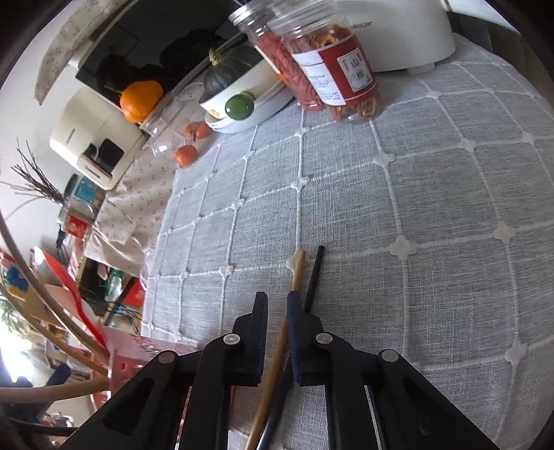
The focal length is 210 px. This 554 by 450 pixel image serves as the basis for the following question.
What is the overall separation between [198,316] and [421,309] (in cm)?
18.5

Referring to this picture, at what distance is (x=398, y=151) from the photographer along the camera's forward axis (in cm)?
12.9

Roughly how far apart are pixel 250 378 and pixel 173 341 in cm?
18.2

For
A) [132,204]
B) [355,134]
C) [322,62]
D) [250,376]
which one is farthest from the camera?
[132,204]

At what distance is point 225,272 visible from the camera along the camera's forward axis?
18.4cm

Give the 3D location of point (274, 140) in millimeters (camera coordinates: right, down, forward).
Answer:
(-5, -117, 220)

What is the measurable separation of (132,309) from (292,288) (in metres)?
1.140

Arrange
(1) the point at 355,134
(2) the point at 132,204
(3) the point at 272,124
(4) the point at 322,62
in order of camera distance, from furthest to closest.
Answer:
1. (2) the point at 132,204
2. (3) the point at 272,124
3. (1) the point at 355,134
4. (4) the point at 322,62

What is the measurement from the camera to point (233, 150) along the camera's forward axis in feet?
0.868

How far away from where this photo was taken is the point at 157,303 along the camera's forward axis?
241 mm

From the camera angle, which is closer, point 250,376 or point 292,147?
point 250,376

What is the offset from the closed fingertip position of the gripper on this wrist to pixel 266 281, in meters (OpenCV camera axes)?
(-0.010, -0.009, 0.027)

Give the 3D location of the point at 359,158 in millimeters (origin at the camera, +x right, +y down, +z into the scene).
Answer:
(62, -66, 148)

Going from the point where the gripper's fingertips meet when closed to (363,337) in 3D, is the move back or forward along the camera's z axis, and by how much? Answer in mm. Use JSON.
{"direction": "back", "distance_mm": 25}

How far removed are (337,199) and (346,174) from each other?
23mm

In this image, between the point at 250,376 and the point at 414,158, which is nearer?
the point at 250,376

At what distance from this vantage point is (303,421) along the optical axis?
0.098 meters

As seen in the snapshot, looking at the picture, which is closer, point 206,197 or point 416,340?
point 416,340

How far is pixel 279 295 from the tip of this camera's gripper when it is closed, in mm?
16

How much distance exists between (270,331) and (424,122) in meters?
0.201

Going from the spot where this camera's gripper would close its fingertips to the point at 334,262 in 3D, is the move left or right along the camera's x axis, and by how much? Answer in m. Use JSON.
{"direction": "right", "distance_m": 0.034}

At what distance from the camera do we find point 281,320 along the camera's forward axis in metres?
0.137

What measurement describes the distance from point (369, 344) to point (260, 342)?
0.063m

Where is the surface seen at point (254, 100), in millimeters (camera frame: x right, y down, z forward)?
(-28, -165, 204)

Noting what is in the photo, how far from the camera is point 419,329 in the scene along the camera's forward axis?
0.088m

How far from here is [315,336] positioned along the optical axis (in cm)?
7.4

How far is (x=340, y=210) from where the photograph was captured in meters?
0.142
